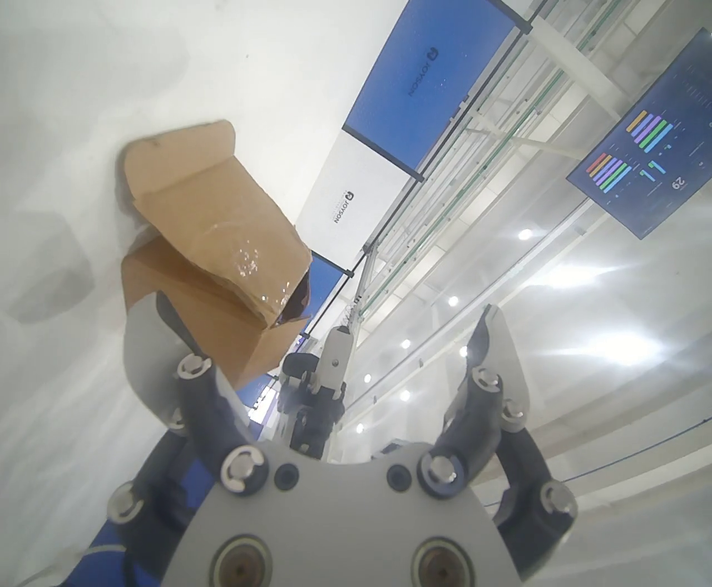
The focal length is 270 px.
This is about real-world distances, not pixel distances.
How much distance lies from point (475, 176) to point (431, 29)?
10.483ft

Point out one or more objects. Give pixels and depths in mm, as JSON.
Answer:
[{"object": "carton", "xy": [217, 222], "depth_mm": 132}]

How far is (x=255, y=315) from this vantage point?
143 mm

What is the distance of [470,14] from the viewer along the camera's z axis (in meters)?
2.015

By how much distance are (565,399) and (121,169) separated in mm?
5222

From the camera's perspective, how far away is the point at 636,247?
3.279 meters

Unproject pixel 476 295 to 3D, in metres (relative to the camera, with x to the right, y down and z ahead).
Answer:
(2.470, 0.037, 4.980)

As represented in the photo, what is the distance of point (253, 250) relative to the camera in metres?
0.144

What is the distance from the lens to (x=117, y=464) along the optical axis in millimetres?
299

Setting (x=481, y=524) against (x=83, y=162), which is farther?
(x=83, y=162)

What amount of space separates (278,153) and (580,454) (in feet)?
16.648

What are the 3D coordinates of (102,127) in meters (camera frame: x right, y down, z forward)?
(-0.082, -0.056, 0.083)

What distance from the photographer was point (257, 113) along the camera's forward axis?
17.5 centimetres

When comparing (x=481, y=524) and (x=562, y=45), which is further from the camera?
(x=562, y=45)

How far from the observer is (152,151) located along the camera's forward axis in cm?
10.7

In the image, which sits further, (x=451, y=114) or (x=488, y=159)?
(x=488, y=159)

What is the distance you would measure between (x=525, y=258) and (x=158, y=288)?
498.0 centimetres

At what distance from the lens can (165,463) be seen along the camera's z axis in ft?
0.245
